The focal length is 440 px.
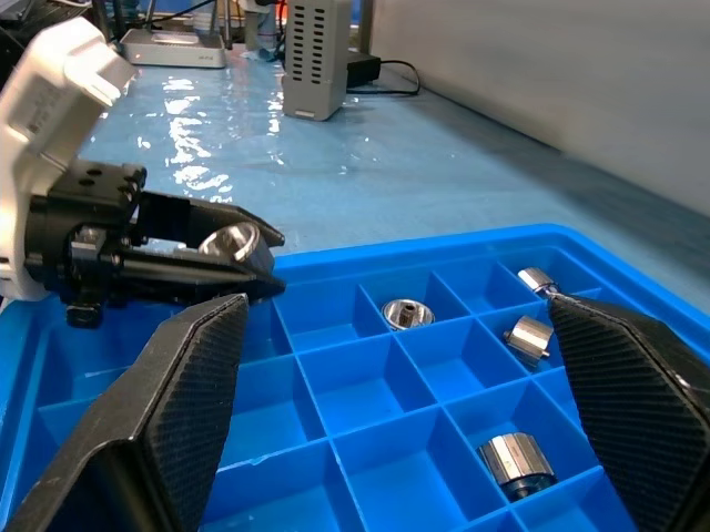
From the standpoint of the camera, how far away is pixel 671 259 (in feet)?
1.382

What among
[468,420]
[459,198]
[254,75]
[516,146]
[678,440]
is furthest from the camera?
[254,75]

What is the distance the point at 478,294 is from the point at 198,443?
273 mm

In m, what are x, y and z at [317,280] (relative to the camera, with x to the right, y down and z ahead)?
(-0.017, 0.007, 0.266)

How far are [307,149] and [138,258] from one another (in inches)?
17.28

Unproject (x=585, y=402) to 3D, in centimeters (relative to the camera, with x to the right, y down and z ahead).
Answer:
(4.8, 2.7, 8.7)

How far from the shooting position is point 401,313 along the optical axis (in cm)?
27.2

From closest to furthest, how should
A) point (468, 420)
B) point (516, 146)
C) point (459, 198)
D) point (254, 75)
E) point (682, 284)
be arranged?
point (468, 420) < point (682, 284) < point (459, 198) < point (516, 146) < point (254, 75)

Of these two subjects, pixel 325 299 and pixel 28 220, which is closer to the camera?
pixel 28 220

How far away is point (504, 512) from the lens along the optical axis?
0.538 ft

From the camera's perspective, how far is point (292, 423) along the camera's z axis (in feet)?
0.731

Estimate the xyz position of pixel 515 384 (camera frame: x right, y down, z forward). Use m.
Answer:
(0.085, 0.058, 0.219)

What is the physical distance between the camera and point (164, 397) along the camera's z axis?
6.3cm

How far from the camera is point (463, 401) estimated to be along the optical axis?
8.24 inches

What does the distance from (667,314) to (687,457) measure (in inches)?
9.56

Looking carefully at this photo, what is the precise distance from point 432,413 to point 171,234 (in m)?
0.169

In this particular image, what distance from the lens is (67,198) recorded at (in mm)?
178

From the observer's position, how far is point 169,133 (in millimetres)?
599

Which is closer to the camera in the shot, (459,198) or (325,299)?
(325,299)

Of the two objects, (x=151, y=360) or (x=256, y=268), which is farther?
(x=256, y=268)

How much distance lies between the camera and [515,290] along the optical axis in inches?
11.80

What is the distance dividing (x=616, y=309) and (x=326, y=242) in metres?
0.317

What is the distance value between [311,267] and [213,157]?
34.3cm
